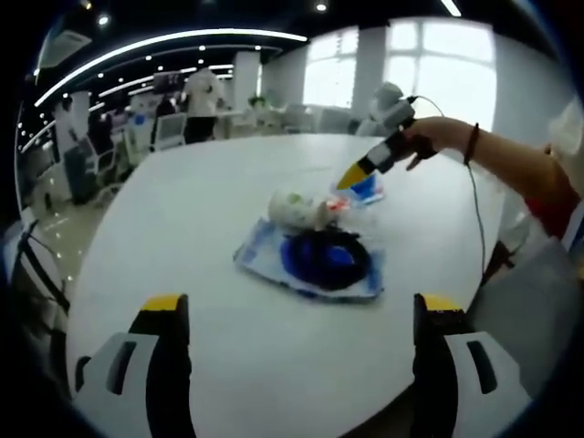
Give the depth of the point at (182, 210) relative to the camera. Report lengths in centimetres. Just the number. 37.2
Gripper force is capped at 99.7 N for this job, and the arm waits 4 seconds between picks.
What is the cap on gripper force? 99.7 N
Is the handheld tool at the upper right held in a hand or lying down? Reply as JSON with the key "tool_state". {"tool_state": "held in a hand"}
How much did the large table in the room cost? The photo can't show what the table cost, so I can't tell.
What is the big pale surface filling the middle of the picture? It is a white tabletop.
